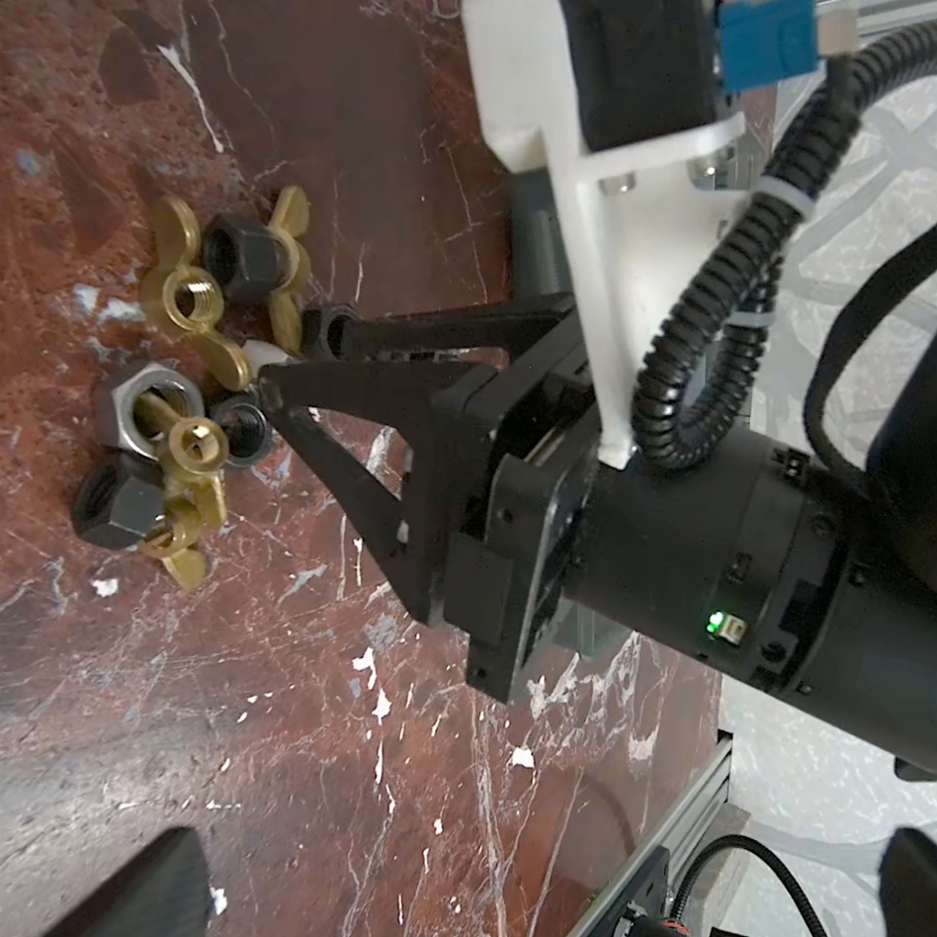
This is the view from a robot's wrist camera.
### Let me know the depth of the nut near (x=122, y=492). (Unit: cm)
16.7 centimetres

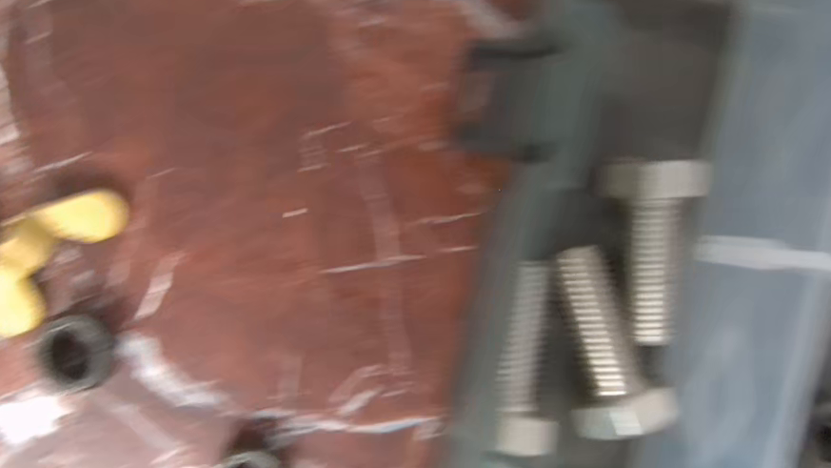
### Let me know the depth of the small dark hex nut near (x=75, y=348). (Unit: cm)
19.0 centimetres

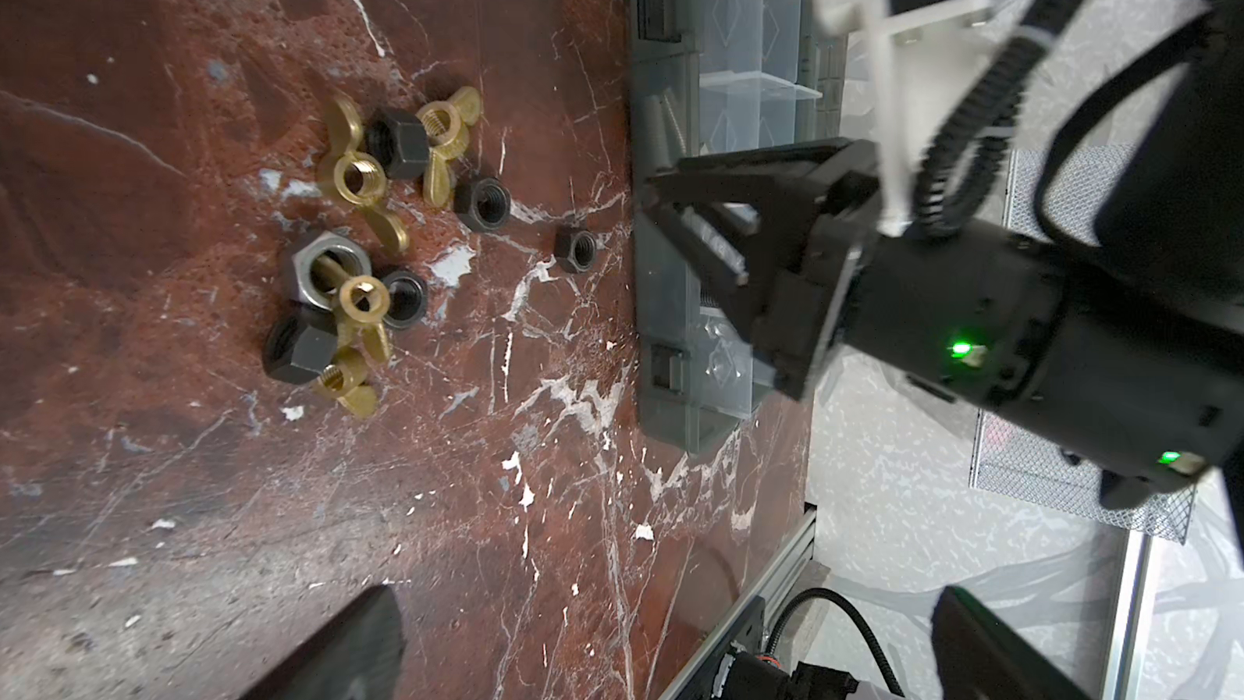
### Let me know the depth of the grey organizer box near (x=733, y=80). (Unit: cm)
33.2 centimetres

